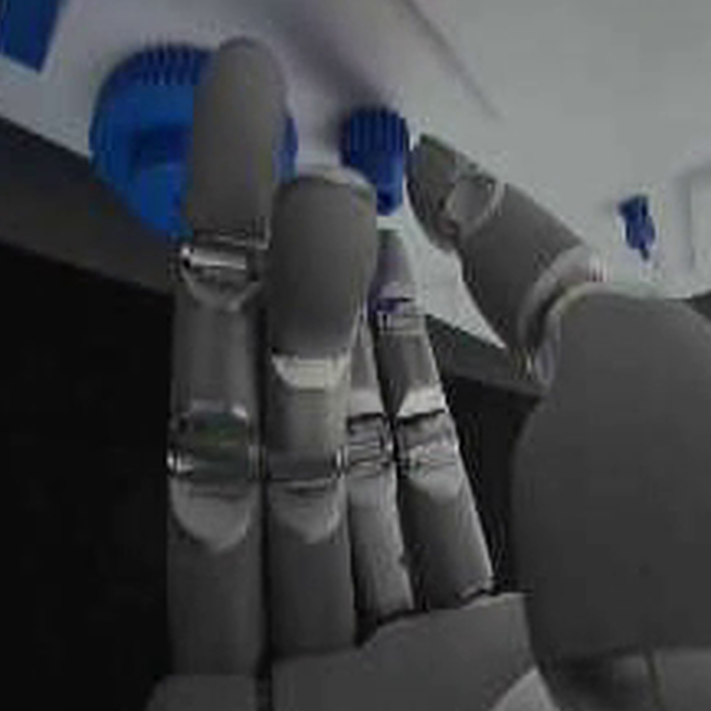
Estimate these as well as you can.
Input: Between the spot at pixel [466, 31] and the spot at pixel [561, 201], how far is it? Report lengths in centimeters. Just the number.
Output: 9.2
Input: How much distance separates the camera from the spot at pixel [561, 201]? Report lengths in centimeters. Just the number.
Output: 16.0
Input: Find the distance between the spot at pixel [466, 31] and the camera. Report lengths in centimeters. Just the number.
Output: 9.0
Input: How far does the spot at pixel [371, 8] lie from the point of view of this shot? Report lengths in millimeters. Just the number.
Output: 93
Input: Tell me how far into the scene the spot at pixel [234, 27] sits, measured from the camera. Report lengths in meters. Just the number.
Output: 0.099
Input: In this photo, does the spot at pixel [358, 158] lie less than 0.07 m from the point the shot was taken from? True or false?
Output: false
